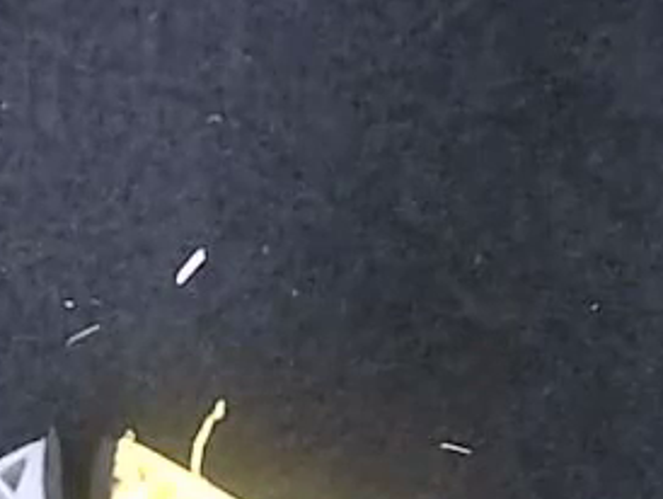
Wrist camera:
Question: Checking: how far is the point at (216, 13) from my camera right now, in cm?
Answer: about 13.8 cm

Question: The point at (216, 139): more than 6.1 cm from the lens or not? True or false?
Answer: true

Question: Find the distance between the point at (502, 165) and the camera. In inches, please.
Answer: about 5.9 in

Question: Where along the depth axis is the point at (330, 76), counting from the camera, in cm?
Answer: about 14.2 cm

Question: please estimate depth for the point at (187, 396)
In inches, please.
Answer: about 5.4 in

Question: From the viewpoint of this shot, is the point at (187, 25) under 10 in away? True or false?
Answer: true

